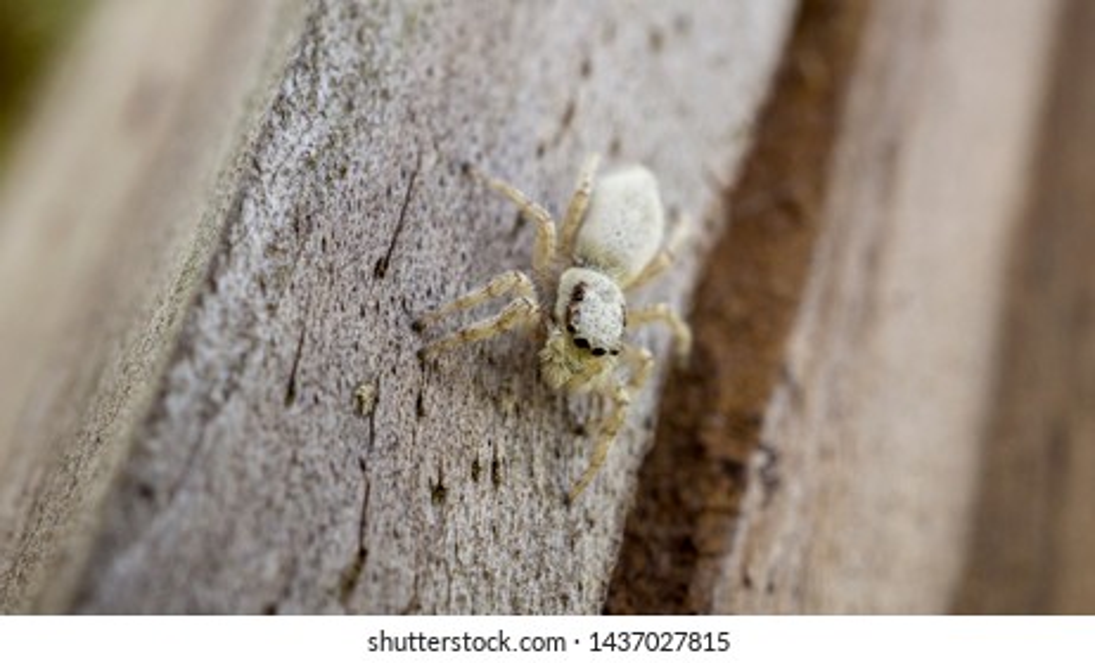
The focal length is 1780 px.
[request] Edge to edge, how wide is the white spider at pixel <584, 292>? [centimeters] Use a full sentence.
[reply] In reality, the white spider at pixel <584, 292> is 0.9 cm wide.
